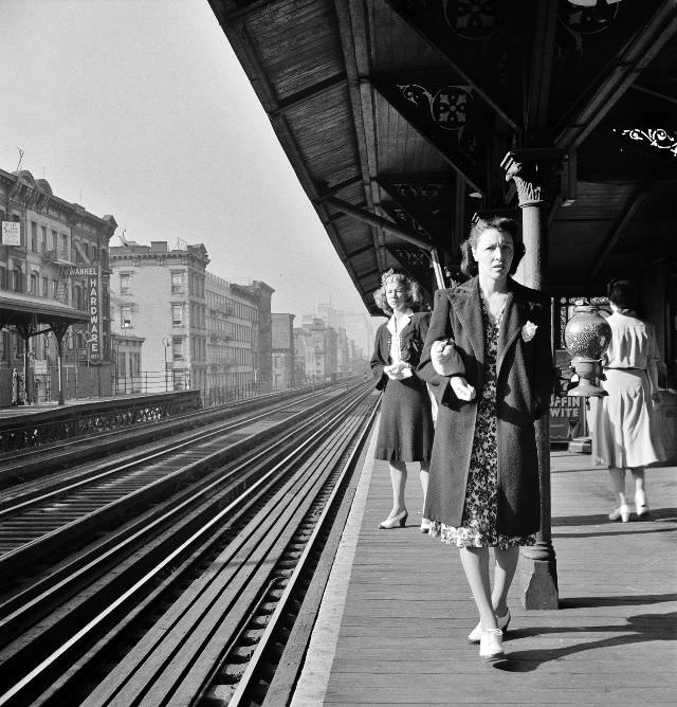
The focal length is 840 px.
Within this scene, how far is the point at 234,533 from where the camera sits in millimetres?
10023

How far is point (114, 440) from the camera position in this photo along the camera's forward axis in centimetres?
2253

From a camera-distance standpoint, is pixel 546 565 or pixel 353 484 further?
pixel 353 484

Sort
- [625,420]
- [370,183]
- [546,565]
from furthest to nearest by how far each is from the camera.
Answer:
[370,183] → [625,420] → [546,565]

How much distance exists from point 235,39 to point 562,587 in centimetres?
367

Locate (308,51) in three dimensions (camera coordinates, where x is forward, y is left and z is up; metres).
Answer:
(5.94, 0.21, 2.13)

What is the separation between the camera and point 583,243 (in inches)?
431

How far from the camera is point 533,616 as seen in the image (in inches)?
166

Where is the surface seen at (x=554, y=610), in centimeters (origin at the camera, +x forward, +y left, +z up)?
(431, -111, -131)

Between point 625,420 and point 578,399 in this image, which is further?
point 578,399

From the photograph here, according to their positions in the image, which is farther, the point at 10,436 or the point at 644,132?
the point at 10,436

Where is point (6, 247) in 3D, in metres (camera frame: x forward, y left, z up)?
(40.38, 15.90, 5.10)

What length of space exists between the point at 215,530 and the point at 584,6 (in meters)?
7.28

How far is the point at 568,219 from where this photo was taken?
10500 mm

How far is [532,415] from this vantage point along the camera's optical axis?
360 cm

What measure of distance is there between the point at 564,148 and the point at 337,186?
6.33 meters

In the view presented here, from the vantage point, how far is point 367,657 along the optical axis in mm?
3695

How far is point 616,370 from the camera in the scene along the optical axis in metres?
6.65

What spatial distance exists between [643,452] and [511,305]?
3387 millimetres

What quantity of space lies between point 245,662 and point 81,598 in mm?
2362

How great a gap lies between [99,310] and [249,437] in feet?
69.0

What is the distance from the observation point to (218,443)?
22.6 metres

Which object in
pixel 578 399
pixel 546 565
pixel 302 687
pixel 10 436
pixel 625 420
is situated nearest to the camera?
pixel 302 687
